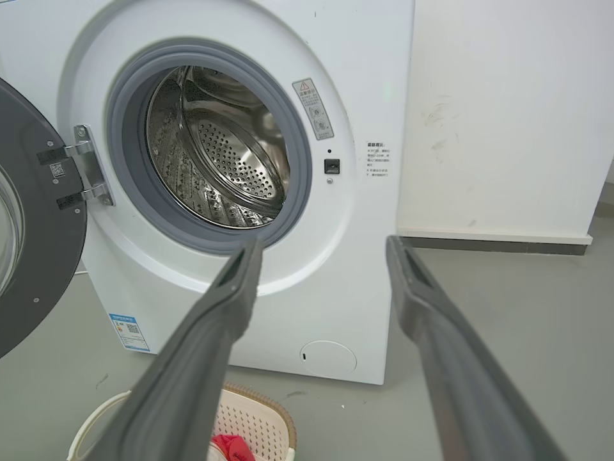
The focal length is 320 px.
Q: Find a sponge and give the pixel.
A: not in this picture
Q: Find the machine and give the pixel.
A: (322, 294)
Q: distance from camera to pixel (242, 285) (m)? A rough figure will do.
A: 0.09 meters
